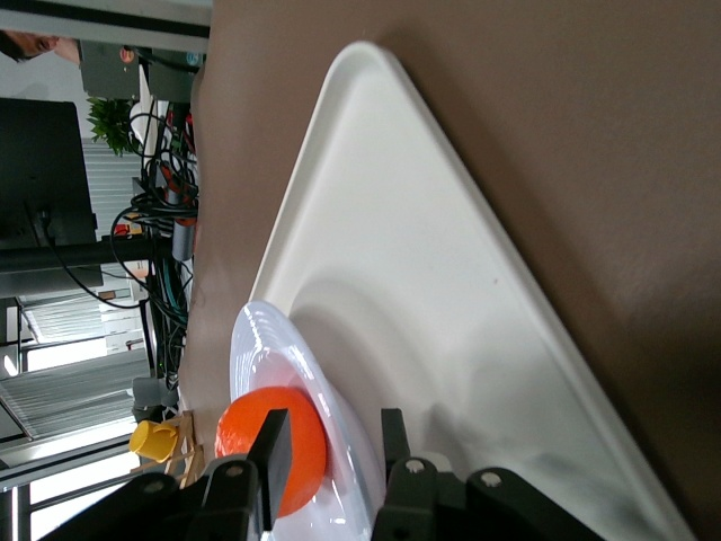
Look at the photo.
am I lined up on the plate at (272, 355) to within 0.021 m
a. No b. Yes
a
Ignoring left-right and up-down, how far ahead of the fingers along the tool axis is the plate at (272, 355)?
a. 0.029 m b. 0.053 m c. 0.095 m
c
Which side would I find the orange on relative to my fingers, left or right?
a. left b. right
a
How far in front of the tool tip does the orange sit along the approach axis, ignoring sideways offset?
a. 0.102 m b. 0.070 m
b
